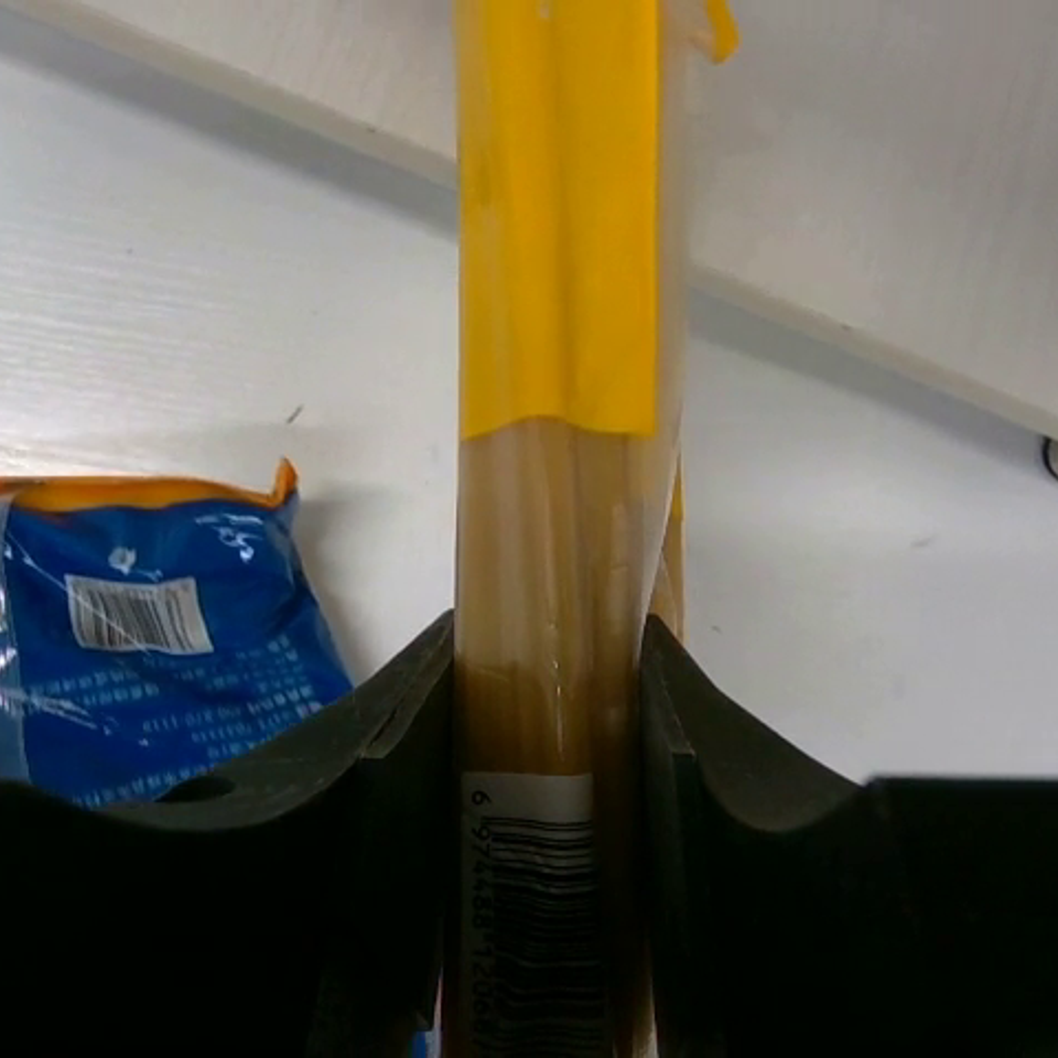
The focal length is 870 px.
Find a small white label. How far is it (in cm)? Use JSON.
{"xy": [117, 616], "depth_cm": 22.5}
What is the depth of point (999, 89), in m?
0.274
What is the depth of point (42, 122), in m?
0.263
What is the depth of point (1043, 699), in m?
0.352
